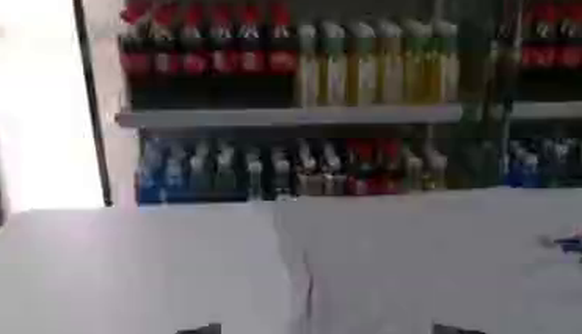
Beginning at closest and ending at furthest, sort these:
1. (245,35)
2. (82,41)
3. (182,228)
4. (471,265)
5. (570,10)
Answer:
(471,265) < (182,228) < (82,41) < (245,35) < (570,10)

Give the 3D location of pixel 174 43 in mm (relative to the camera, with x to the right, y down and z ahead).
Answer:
(-280, -297, 1283)

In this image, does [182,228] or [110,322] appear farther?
[182,228]

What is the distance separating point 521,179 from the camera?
1.422 metres

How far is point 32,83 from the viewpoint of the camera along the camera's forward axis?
189.7cm

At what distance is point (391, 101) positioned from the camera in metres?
1.353

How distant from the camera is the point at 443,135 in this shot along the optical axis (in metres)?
1.494

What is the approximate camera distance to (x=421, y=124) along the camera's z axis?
5.158ft

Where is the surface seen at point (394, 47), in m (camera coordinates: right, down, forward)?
(0.261, -0.297, 1.323)

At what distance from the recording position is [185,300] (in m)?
0.419

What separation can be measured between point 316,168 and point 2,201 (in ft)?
4.381

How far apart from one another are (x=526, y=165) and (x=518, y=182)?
2.02 inches

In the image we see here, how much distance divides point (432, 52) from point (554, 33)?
0.325m

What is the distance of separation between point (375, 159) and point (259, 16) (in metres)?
0.478

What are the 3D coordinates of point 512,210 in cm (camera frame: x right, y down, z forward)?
(25.1, 5.0, 58.0)

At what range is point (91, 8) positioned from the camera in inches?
65.52

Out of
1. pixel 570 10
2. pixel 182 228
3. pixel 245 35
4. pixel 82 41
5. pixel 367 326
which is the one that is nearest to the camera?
pixel 367 326

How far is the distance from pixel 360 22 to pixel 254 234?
99.4cm

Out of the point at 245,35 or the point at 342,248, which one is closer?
the point at 342,248

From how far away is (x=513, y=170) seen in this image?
142.4cm

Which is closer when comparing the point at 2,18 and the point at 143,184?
the point at 143,184

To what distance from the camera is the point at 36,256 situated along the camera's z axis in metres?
0.490

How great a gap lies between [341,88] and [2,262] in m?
0.990
